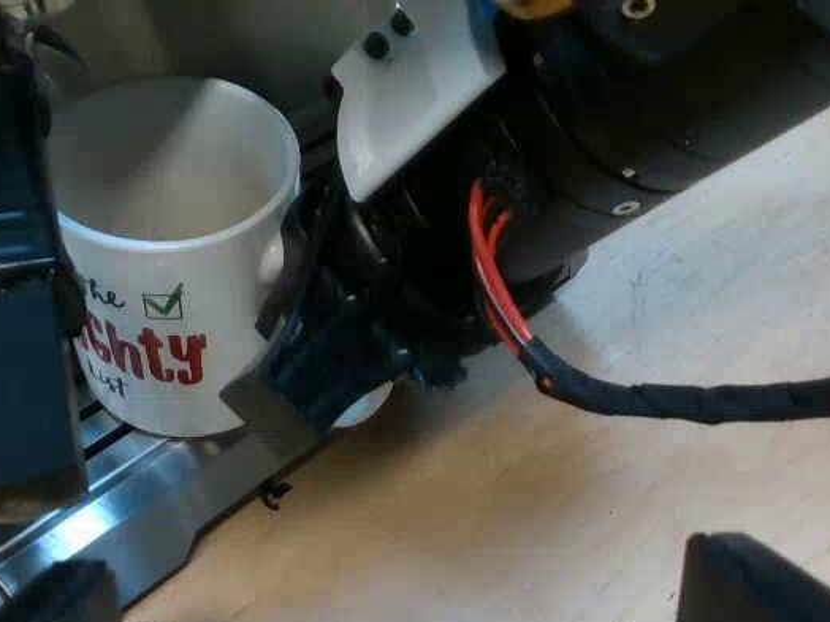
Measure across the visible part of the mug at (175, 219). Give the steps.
Physical size ~ 12.0 cm
Edges: (175, 78), (175, 436)
Apparent size = 436 - 78 = 358 px
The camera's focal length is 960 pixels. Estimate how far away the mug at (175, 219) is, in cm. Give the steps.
Depth = focal length * physical size / apparent size = 960 * 12.0 / 358 = 32.2 cm
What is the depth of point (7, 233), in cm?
19.7
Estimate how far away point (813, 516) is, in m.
0.40
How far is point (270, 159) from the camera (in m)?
0.31
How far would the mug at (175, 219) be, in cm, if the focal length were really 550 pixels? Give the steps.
Depth = focal length * physical size / apparent size = 550 * 12.0 / 358 = 18.4 cm
